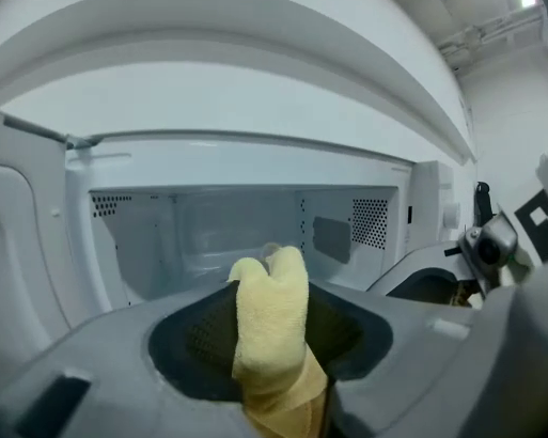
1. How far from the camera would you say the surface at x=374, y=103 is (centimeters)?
About 52.8 centimeters from the camera.
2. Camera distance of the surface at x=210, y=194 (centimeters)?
Close to 33.1 centimeters.
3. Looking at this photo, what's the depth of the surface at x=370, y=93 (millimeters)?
515 millimeters or so.
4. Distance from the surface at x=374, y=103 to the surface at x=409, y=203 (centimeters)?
The distance is about 65.1 centimeters.
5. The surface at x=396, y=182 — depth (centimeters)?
15.5 centimeters.
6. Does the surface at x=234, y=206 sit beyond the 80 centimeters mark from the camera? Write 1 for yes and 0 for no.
0
